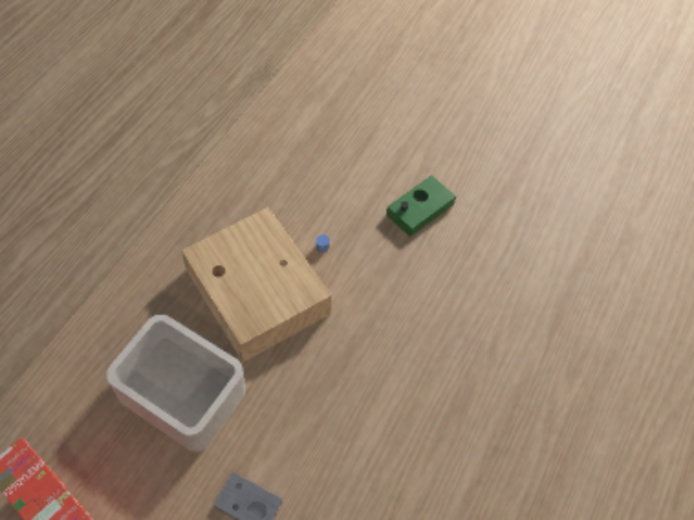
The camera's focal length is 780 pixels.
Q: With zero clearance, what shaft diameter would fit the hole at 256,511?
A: 20 mm.
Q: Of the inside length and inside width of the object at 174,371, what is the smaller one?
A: 81 mm.
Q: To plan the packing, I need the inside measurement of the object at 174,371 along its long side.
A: 111 mm.
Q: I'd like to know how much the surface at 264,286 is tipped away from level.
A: 0 deg.
